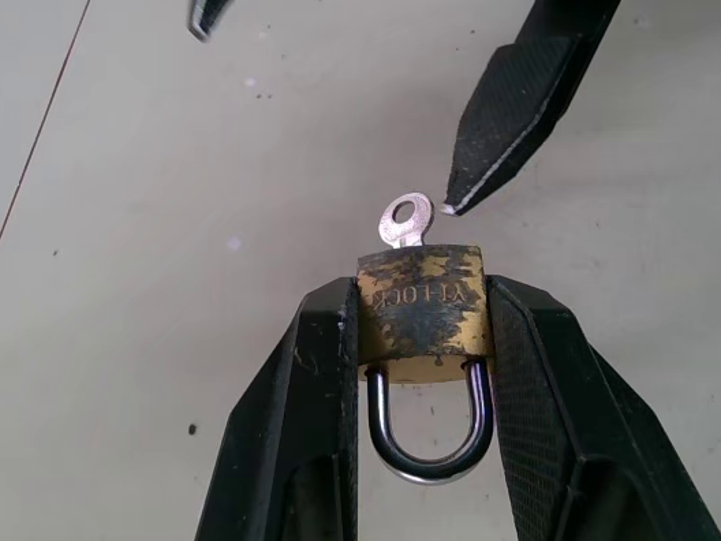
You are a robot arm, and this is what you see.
1. I'd like to know the distance between the surface at (485, 380) and the surface at (17, 129). Round it. Spell it out.
twenty-six centimetres
2. Which is nearer to us in this shot, the surface at (268, 159) or the surface at (514, 441)?
the surface at (514, 441)
3. Let me know the depth of the surface at (17, 129). Round it. Spell it out.
twenty-five centimetres
